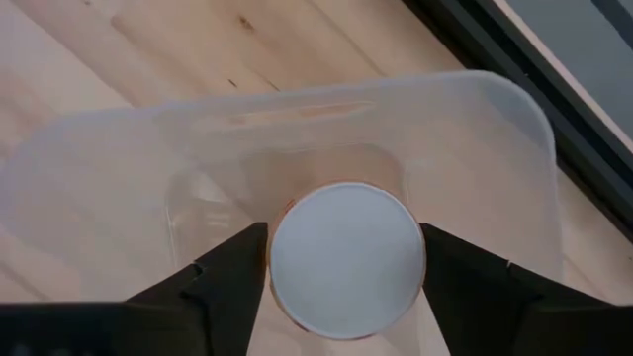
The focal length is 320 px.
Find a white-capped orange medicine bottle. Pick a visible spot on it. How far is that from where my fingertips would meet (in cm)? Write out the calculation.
Where the fingertips would meet: at (346, 234), depth ≈ 10.9 cm
White-capped orange medicine bottle: at (345, 259), depth ≈ 9.0 cm
Forward = object depth - fingertip depth = 9.0 - 10.9 = -1.9 cm
Right of the fingertips ≈ -0.2 cm
Down from the fingertips ≈ 0.4 cm
Total distance = √(forward² + right² + down²) = √((-1.9)² + (-0.2)² + 0.4²) = 2.0 cm
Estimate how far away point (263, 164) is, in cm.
16.2
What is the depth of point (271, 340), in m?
0.163
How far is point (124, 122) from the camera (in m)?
0.149
